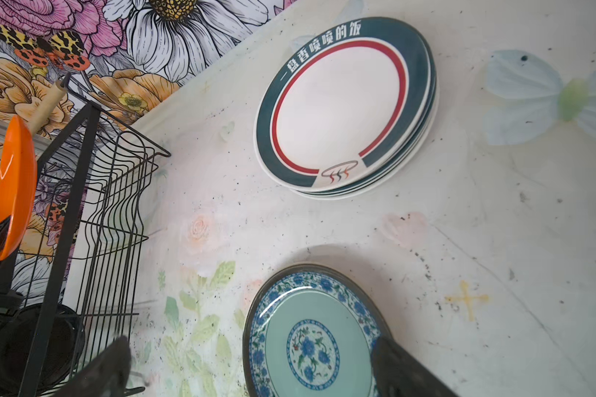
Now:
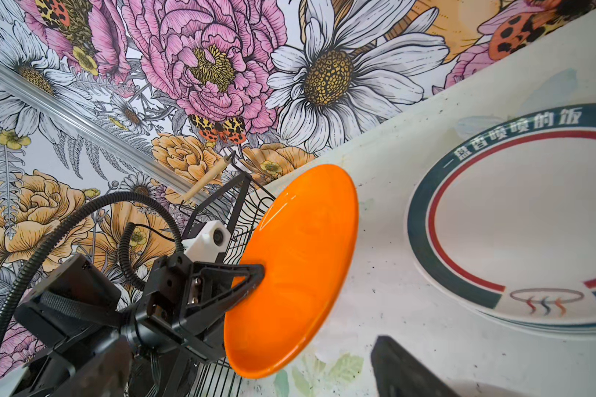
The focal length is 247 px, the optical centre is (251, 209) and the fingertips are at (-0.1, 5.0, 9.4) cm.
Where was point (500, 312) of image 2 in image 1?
[314, 188]
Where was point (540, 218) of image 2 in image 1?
[338, 113]
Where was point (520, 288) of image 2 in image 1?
[327, 168]
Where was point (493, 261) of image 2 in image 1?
[312, 152]
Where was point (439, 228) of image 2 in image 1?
[279, 134]
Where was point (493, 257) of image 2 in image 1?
[312, 150]
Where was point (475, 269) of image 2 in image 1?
[302, 161]
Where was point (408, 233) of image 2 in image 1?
[257, 141]
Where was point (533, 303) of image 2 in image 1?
[333, 176]
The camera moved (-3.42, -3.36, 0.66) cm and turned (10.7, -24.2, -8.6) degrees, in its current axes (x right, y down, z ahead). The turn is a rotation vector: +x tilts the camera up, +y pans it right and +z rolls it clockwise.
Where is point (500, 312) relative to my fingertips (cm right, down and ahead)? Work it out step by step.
In image 1: (314, 188)
Lens distortion: small, but non-square pixels can throw off triangulation
Depth by eye ≈ 18.4 cm
Right of the camera ≈ 18.6 cm
Down from the camera ≈ 7.1 cm
Offset = (right, down, depth) - fingertips = (18.6, 7.1, 18.4) - (-0.1, 5.0, 9.4) = (18.7, 2.1, 9.0) cm
Would closing now pinch that exact spot? no
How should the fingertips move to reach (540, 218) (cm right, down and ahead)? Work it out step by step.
In image 1: (338, 113)
Lens distortion: small
Without the rotation = (338, 113) rotated by (-10.7, 24.2, 8.6) degrees = (491, 169)
Shift in x = 491 - 540 = -49 px
Pixels from centre = 491 - 251 = 240 px
Depth = (focal length · move right - pixels from centre · move ahead) / shift = (247 · (-3.42) - 240 · 0.66) / (-49) = (-844.74 - 158.4) / (-49) = -1003.14 / (-49) = 20.5 cm
Right of the camera = (x - centre x) · depth / focal length = (540 - 251) · 20.5 / 247 = 24.0 cm
Down from the camera = (y - centre y) · depth / focal length = (218 - 209) · 20.5 / 247 = 0.7 cm
Offset = (right, down, depth) - fingertips = (24.0, 0.7, 20.5) - (-0.1, 5.0, 9.4) = (24.1, -4.3, 11.1) cm
Would closing now pinch that exact spot? no
